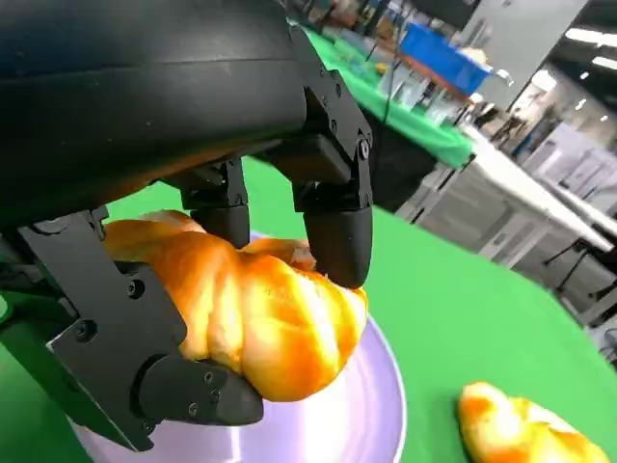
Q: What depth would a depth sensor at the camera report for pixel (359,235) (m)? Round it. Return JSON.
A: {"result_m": 0.14}
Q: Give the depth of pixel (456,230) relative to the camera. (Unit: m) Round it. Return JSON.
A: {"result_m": 2.86}
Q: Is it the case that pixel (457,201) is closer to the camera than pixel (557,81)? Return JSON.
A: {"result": true}
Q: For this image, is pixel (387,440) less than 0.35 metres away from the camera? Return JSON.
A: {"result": true}
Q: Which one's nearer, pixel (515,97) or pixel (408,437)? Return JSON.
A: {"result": "pixel (408,437)"}
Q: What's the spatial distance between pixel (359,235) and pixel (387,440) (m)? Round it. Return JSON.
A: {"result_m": 0.14}
